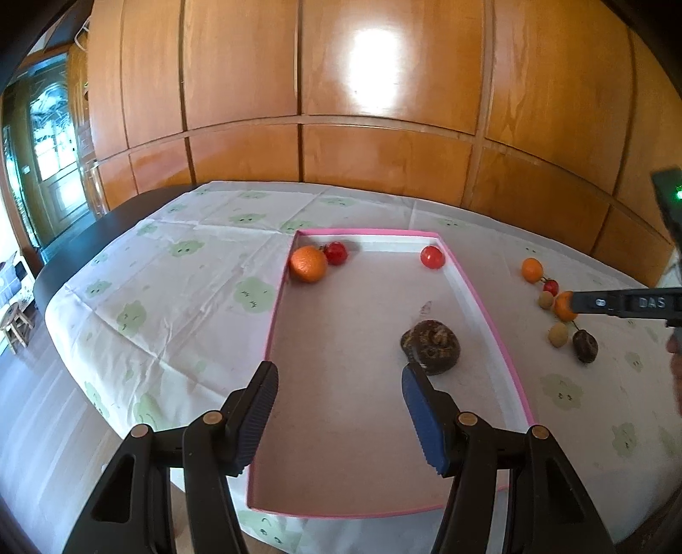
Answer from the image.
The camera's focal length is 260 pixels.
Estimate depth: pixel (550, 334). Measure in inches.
8.8
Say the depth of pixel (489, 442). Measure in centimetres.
6.1
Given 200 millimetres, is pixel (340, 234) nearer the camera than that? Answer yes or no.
no
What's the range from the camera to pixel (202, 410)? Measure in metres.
0.168
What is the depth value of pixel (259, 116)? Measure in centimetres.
48.6
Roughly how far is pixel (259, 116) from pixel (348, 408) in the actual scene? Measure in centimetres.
62.1
